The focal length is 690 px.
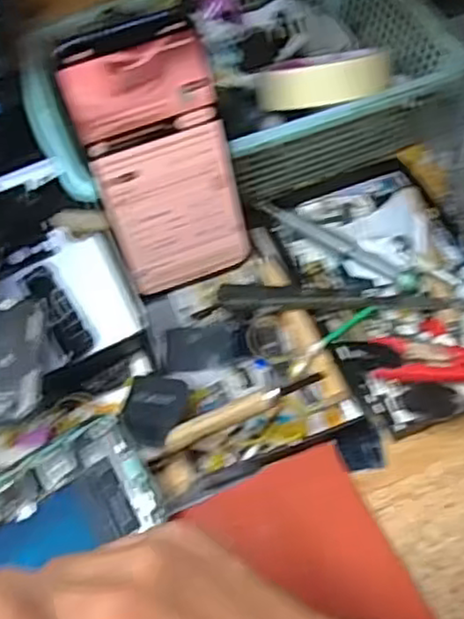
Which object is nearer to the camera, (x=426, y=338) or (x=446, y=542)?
(x=446, y=542)

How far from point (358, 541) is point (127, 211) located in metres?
0.214

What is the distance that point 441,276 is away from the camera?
1.314ft

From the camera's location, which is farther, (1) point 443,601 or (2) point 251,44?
(2) point 251,44

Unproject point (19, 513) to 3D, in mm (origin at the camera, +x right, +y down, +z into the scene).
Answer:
(-105, 101, 342)

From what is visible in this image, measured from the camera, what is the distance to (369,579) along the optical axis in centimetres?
31.9

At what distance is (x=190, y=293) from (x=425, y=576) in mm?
206

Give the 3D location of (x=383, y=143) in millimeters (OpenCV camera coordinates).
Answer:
(104, -115, 471)

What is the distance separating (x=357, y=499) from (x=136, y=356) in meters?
0.148

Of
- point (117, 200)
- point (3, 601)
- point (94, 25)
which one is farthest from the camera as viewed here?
point (94, 25)

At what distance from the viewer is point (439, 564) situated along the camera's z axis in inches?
12.89

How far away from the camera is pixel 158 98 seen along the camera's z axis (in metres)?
0.355

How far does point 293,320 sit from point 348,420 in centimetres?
6.5

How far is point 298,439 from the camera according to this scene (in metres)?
0.358

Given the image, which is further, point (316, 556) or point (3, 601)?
point (316, 556)

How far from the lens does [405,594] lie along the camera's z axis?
315 mm

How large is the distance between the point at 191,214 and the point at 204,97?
0.070 metres

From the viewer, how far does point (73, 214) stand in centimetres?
41.2

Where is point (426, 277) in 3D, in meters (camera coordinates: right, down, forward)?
(0.116, -0.019, 0.412)

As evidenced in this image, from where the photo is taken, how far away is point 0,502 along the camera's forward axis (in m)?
0.350

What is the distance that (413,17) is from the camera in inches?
18.23

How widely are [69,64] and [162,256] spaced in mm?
124

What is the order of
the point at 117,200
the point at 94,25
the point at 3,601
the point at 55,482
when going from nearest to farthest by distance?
the point at 3,601 → the point at 55,482 → the point at 117,200 → the point at 94,25
